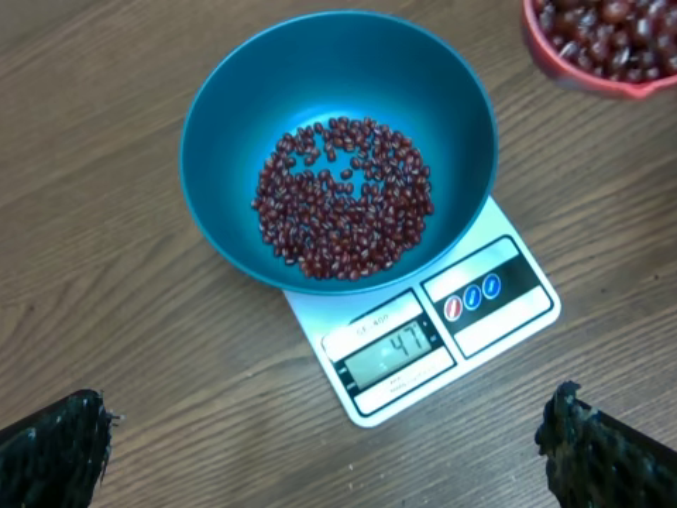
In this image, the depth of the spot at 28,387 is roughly 315 mm.
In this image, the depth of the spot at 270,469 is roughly 287 mm.
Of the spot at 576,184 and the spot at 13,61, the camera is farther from the spot at 13,61.
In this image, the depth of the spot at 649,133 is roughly 339 mm.
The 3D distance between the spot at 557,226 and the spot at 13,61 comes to 485 mm.
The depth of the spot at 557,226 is 322 mm.
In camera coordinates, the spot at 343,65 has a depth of 291 mm.
